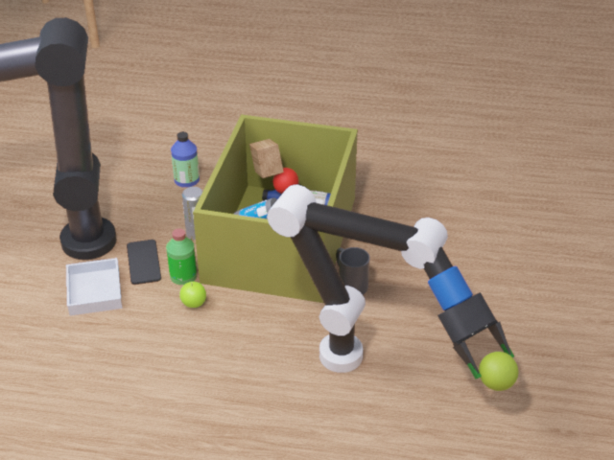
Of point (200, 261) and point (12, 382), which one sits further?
point (200, 261)

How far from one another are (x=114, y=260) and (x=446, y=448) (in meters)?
0.909

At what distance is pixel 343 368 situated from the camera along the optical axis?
209.3 cm

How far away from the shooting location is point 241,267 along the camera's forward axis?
7.391 ft

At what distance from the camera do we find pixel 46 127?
2.811 meters

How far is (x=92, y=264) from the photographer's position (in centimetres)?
232.8

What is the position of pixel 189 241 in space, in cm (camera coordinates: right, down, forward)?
(-27.3, 2.8, 226.8)

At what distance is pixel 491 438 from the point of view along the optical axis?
1.973 metres

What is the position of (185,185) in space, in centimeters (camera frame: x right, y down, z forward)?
(-32.3, -11.9, 259.5)

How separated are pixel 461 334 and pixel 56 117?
3.273 ft

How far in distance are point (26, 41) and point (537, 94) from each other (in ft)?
5.141

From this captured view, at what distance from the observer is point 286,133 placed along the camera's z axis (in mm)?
2463

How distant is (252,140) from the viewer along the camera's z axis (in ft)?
8.202

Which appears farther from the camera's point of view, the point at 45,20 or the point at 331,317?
the point at 45,20

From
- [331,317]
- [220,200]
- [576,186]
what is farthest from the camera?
[576,186]

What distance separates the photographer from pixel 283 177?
243.6 centimetres

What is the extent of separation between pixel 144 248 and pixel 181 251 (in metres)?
0.185

